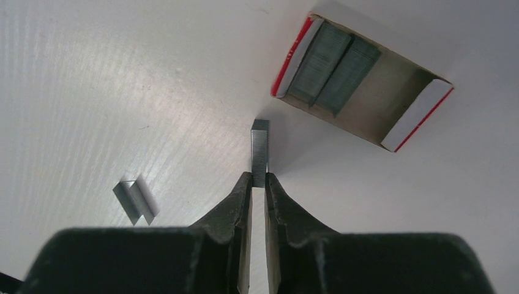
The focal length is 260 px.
**Question:** How far should the jaws open to grab the red-and-white box?
(A) 3 centimeters (B) 2 centimeters (C) 5 centimeters (D) 1 centimeter
**Answer:** (C) 5 centimeters

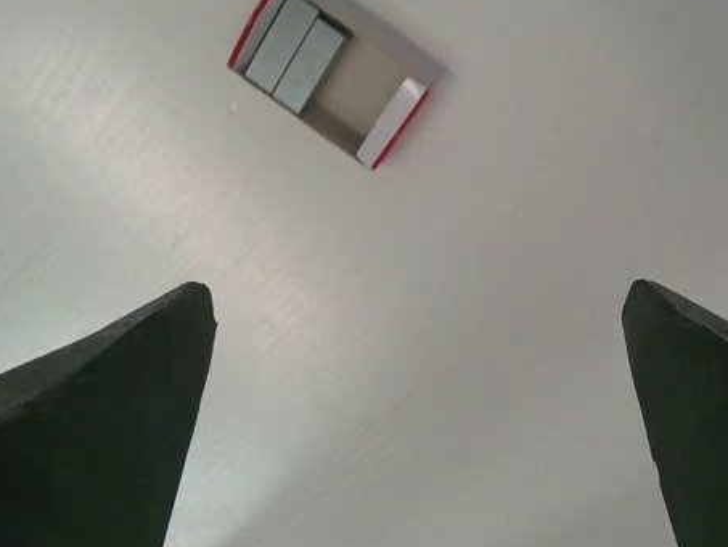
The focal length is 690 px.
**Question:** How far should the jaws open to grab the small box near x=317, y=55?
(A) 8 centimeters (B) 4 centimeters
**Answer:** (B) 4 centimeters

